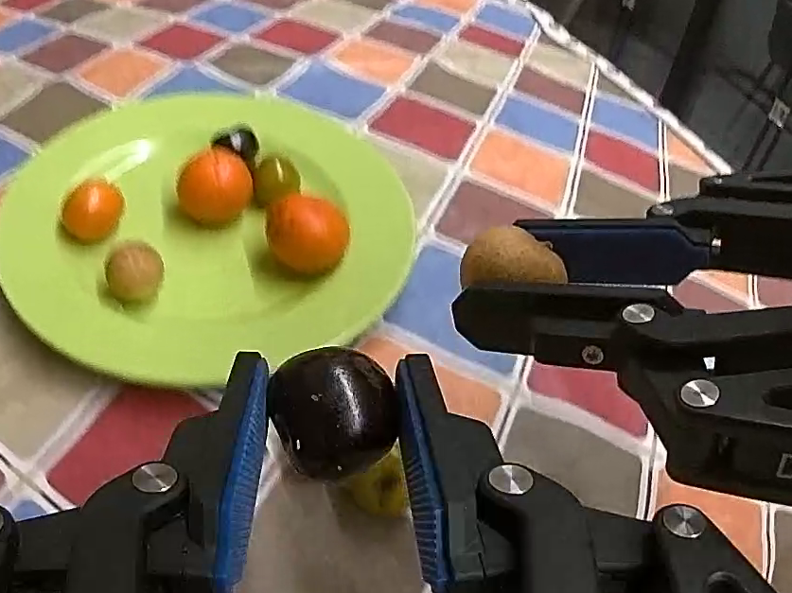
(1) If the image were mistakenly rotated 180 degrees, which side of centre would the green tomato at (x=277, y=175) land on, right or left?
Solution: right
(2) If the photo is cropped starting at the lower edge, would the green tomato at (x=277, y=175) be removed before the dark purple round fruit at (x=335, y=409)?
Solution: no
